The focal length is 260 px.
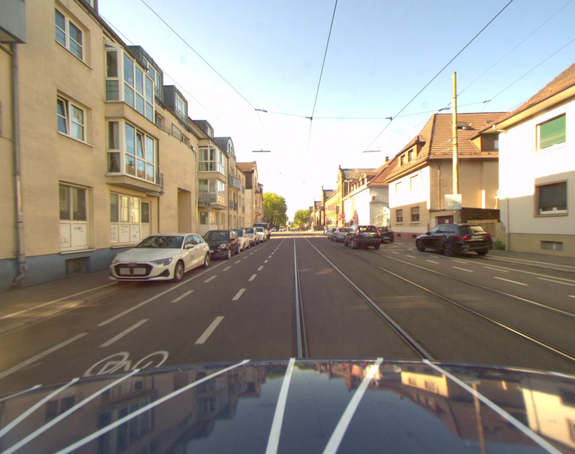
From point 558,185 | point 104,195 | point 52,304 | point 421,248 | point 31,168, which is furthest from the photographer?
point 421,248

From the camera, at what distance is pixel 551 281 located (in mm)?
7445

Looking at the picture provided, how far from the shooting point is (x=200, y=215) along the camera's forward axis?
22165 mm

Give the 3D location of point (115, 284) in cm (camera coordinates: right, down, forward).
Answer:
(-447, 151, 682)

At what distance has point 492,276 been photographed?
326 inches

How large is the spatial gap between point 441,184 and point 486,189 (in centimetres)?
365

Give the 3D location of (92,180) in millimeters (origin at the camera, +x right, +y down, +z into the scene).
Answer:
(-6776, -1613, 9187)

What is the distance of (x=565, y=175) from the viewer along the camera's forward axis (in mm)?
10498

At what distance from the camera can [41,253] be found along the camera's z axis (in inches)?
289

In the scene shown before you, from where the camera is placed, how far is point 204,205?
67.1ft

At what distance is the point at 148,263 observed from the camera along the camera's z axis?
7001mm

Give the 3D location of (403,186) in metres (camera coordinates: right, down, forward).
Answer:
(12.04, -4.24, 26.68)

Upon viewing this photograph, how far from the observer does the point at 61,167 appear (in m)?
7.98

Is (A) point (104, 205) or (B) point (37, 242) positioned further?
(A) point (104, 205)

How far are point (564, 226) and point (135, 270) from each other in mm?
16000

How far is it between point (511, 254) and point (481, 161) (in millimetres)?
11056

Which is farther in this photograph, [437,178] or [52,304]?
[437,178]

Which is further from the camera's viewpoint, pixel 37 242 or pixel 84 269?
pixel 84 269

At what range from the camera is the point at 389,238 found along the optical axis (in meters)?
23.6

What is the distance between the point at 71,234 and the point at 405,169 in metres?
25.4

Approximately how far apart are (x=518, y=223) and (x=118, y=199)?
61.4 ft

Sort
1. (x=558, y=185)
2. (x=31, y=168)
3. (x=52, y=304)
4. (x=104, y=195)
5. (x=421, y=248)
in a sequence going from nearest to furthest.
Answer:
(x=52, y=304), (x=31, y=168), (x=104, y=195), (x=558, y=185), (x=421, y=248)

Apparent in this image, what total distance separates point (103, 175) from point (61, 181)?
190 cm
